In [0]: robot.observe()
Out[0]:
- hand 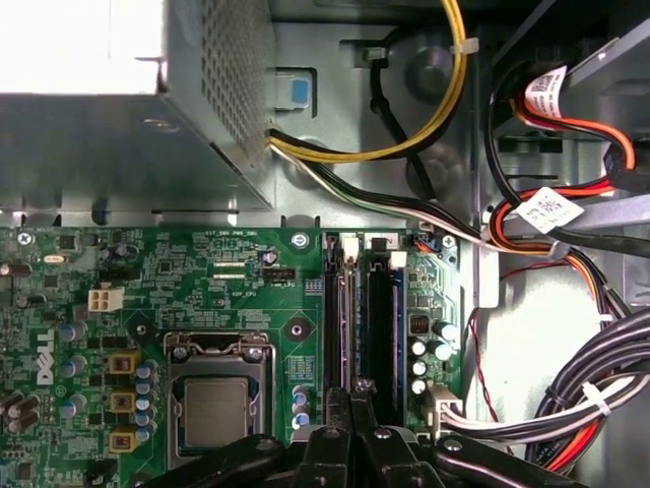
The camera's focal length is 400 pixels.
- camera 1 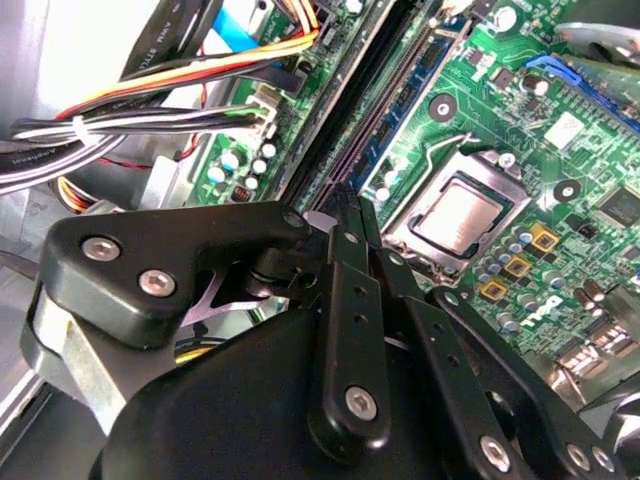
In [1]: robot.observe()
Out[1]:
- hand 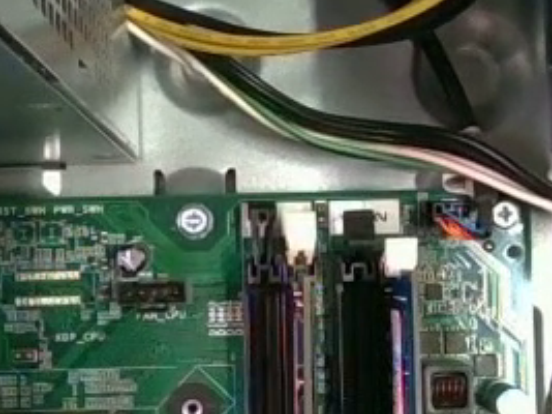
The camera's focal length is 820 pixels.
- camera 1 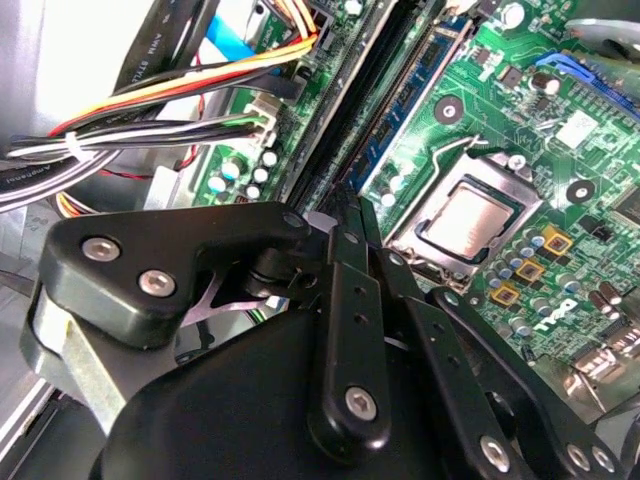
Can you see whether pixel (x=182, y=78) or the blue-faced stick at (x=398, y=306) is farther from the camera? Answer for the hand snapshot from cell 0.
the blue-faced stick at (x=398, y=306)
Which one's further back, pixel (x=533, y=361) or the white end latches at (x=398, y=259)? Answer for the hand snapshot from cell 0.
pixel (x=533, y=361)
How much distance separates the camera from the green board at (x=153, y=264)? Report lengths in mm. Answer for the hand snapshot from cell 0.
196 millimeters
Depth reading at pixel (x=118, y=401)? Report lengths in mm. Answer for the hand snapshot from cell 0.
188 millimeters
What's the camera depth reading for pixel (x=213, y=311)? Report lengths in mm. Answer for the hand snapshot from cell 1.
190 millimeters
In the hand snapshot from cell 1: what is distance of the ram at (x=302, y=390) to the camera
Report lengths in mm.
186 millimeters
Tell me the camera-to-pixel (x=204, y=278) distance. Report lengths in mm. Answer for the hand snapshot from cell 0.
196 millimeters
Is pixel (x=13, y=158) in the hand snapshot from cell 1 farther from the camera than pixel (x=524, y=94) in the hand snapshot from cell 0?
yep
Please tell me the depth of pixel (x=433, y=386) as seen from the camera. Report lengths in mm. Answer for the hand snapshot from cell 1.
185 millimeters
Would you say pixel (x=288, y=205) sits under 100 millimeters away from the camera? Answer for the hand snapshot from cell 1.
nope
